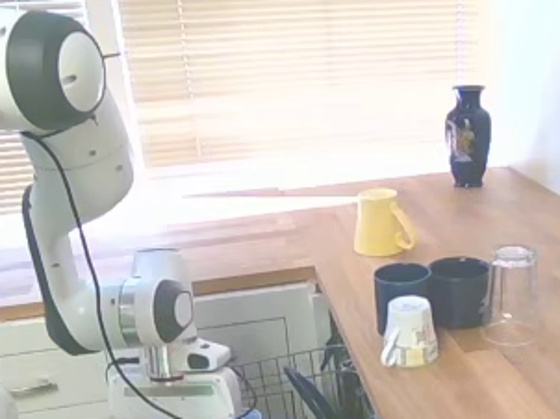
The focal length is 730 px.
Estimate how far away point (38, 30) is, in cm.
61.2
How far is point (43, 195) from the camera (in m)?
0.81
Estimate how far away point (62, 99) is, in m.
0.63
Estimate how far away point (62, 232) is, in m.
0.85
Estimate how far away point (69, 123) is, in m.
0.65
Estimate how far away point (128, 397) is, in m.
1.09
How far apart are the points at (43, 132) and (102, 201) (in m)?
0.10
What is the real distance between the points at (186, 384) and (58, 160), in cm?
41.3
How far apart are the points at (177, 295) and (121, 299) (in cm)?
7.0
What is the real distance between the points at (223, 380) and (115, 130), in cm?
40.8
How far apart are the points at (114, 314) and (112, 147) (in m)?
0.25
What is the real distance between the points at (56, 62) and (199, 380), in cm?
55.6
